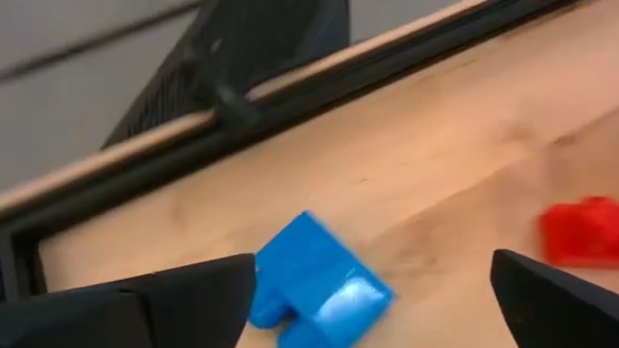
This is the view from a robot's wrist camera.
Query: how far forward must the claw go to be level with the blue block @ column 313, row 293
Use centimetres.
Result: 4.8 cm
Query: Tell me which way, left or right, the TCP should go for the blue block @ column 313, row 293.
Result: Left
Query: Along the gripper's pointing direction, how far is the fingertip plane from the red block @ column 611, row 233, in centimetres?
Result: 6.7 cm
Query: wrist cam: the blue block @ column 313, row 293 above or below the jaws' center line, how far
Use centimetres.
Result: Down by 4.1 cm
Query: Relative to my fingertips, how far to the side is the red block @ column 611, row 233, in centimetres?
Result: Right by 12.5 cm
